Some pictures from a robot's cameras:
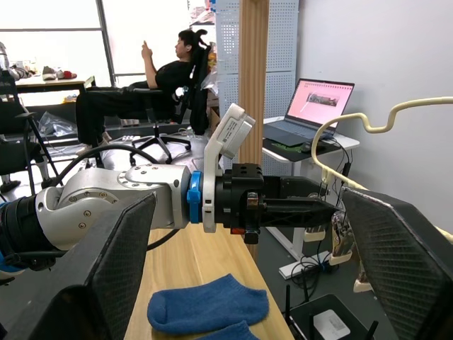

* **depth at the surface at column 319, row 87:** 1345 mm
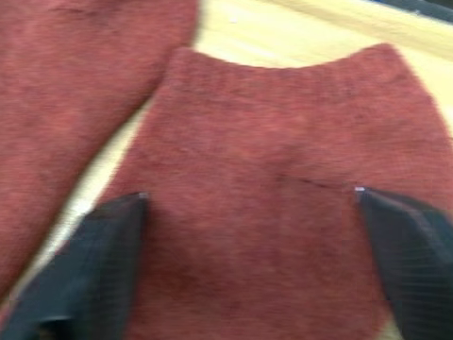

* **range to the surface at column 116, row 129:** 112 mm
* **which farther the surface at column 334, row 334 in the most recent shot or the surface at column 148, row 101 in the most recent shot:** The surface at column 148, row 101 in the most recent shot
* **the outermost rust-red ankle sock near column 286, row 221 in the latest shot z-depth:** 100 mm
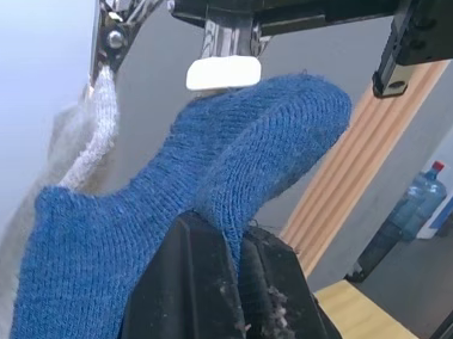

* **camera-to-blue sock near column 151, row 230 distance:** 106 mm
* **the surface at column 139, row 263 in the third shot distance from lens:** 100 mm
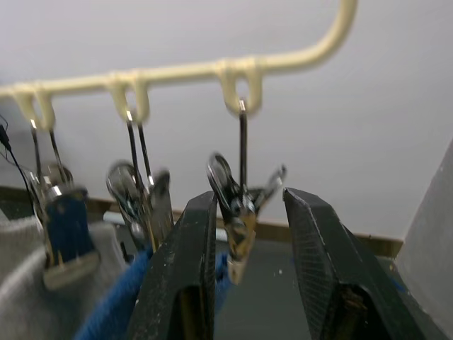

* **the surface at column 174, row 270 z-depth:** 63 mm
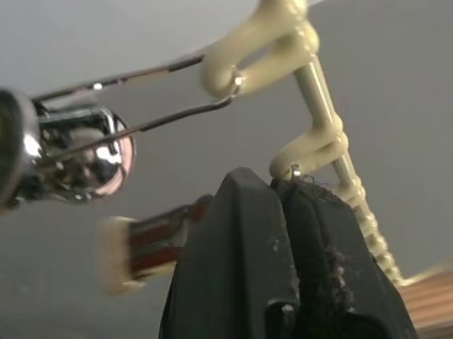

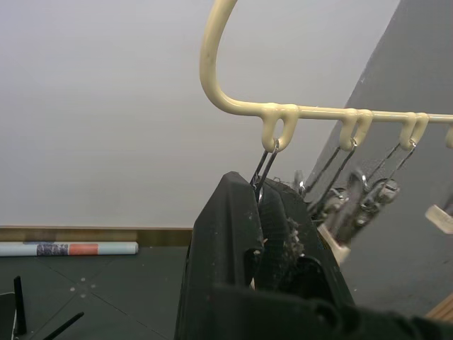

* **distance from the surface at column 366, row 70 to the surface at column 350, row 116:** 909 mm
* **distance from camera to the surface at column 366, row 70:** 904 mm
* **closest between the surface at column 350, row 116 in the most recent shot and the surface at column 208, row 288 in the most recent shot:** The surface at column 208, row 288 in the most recent shot
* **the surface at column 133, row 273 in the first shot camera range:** 82 mm
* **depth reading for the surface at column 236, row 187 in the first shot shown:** 255 mm
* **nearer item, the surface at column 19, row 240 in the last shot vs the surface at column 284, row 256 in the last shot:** The surface at column 284, row 256 in the last shot
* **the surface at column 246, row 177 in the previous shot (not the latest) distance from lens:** 82 mm
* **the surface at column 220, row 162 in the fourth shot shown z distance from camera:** 130 mm
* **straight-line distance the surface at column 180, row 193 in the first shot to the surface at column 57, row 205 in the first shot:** 108 mm
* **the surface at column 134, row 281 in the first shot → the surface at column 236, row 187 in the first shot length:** 176 mm
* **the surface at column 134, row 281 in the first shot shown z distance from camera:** 84 mm
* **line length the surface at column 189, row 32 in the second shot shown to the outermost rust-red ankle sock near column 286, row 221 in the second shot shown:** 71 mm
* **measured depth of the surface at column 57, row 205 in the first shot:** 242 mm
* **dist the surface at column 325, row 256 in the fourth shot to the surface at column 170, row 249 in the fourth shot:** 38 mm
